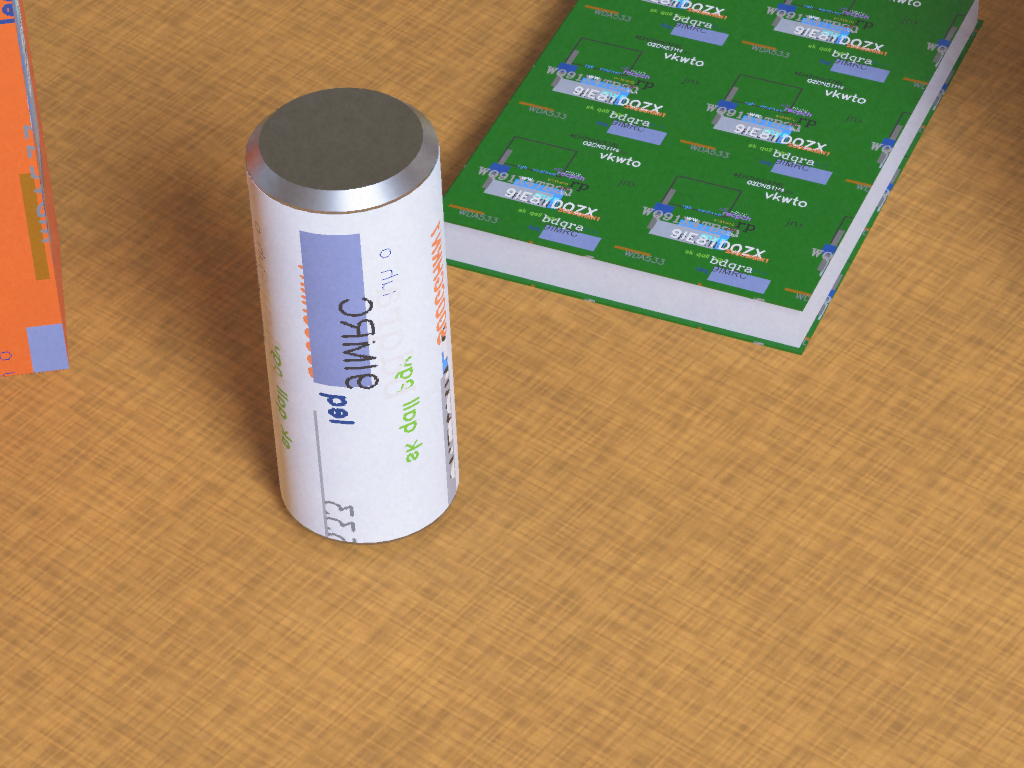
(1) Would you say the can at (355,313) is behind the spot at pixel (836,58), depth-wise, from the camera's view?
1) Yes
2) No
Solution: 2)
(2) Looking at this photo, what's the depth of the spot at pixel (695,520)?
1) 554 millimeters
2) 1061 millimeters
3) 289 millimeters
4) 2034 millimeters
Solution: 2)
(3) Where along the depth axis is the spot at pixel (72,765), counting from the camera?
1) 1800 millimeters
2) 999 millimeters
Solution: 2)
